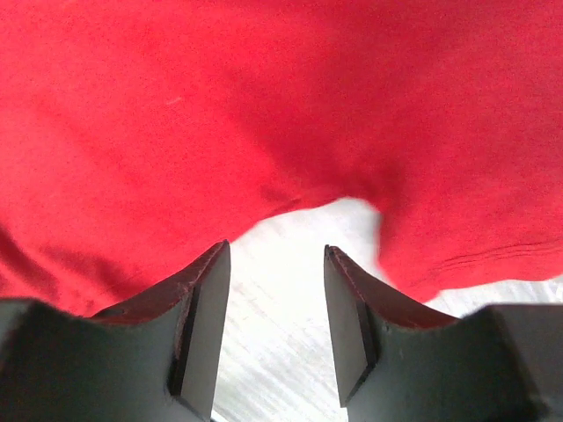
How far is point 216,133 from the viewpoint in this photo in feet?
0.539

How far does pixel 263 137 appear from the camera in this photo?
0.533 feet

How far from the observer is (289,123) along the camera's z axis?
0.517ft

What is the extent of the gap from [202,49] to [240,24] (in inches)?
0.77

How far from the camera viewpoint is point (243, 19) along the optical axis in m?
0.137

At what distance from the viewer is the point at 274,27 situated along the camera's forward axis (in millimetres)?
137

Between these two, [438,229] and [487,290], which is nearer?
[438,229]

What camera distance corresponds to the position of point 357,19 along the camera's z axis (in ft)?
0.435

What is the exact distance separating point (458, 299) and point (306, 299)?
9.3cm

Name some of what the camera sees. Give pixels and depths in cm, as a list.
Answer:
- cloth (177, 115): 16.1 cm

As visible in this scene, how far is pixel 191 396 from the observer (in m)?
0.086

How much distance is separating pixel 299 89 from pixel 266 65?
1.7 centimetres

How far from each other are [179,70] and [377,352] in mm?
138

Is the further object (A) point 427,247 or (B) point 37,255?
(B) point 37,255

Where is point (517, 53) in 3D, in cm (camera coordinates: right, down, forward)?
(9.1, -6.1, 13.2)

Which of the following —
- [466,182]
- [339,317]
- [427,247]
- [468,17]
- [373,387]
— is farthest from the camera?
[427,247]

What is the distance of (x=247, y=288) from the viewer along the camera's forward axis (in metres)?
0.224

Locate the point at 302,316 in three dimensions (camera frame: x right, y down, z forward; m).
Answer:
(0.013, 0.072, 0.233)
